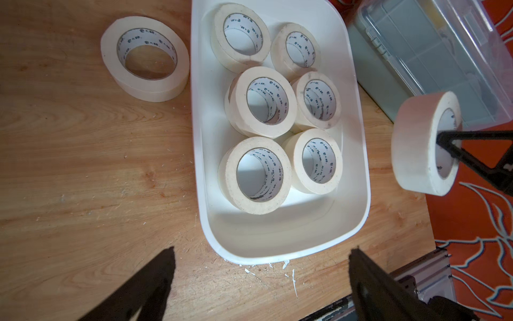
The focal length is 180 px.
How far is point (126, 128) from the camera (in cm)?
28.0
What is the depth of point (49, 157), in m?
0.240
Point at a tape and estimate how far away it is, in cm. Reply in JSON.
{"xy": [132, 31], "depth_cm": 27.4}
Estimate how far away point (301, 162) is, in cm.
31.4
